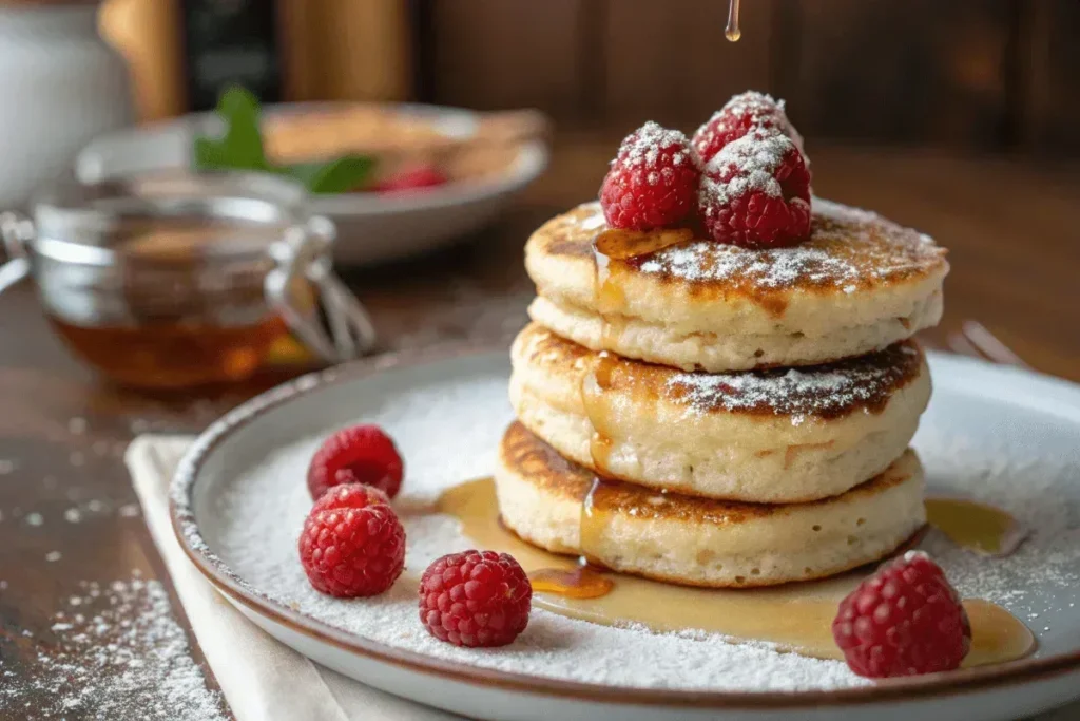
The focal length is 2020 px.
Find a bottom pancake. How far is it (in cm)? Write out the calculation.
Position in the image: (702, 524)
Endpoints: (501, 507), (909, 536)
Span in pixels = sqrt((909 - 501)^2 + (536 - 507)^2) = 409 px
Actual span: about 8.3 cm
Depth = focal length * actual span / span in pixels = 2020 * 8.3 / 409 = 41.0 cm
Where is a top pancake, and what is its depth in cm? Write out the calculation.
Position in the image: (739, 291)
Endpoints: (539, 291), (938, 288)
Span in pixels = sqrt((938 - 539)^2 + (291 - 288)^2) = 399 px
Actual span: about 8.0 cm
Depth = focal length * actual span / span in pixels = 2020 * 8.0 / 399 = 40.5 cm
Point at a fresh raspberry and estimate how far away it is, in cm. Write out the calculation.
Position in the image: (903, 622)
Endpoints: (836, 640), (962, 605)
Span in pixels = sqrt((962 - 836)^2 + (640 - 605)^2) = 131 px
Actual span: about 2.3 cm
Depth = focal length * actual span / span in pixels = 2020 * 2.3 / 131 = 35.5 cm
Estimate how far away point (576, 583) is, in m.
0.408
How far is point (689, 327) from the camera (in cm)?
40.2
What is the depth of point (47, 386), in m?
0.563
